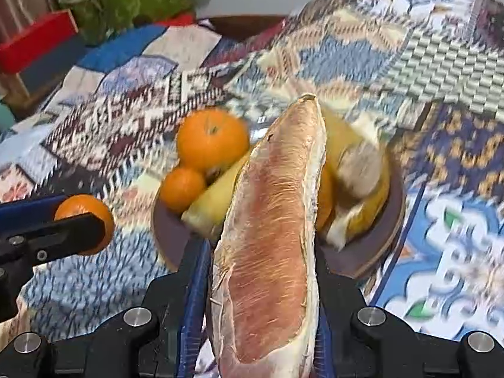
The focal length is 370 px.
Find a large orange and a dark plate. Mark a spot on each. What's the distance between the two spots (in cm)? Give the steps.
Large orange: at (211, 136), depth ≈ 28.9 cm
Dark plate: at (360, 257), depth ≈ 21.5 cm
Gap across the image ≈ 12.6 cm
Depth gap = 28.9 − 21.5 = 7.4 cm
Distance = √(gap across the image² + depth gap²) = √(12.6² + 7.4²) = 14.6 cm
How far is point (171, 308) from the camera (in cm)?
8.2
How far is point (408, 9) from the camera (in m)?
0.49
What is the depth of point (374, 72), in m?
0.42
